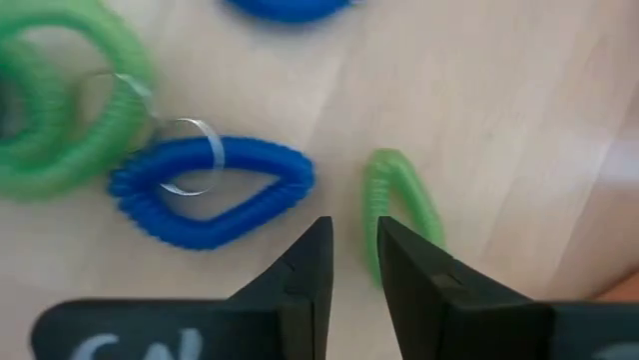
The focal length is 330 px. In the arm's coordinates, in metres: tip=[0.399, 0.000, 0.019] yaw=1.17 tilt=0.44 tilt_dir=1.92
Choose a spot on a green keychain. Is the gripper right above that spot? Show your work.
Green keychain: pixel (400, 204)
Spot straight below the gripper: (328, 224)
Error right in the image ≈ 0.028 m
Error up in the image ≈ 0.008 m
Image right, in the arm's axes = (cos(yaw), sin(yaw)) = (cos(1.17), sin(1.17)) = (0.390, 0.921)
Image up, in the arm's axes = (-sin(yaw), cos(yaw)) = (-0.921, 0.390)
Move = error right · image right + error up · image up = 0.028 · (0.390, 0.921) + 0.008 · (-0.921, 0.390) = (0.004, 0.029) m
New position = tip + move = (0.399, 0.000) + (0.004, 0.029) = (0.403, 0.029) m
Distance to move = √(0.004² + 0.029²) = 0.029 m
Lined up (within 0.02 m)? 0.029 ≥ 0.02, so no
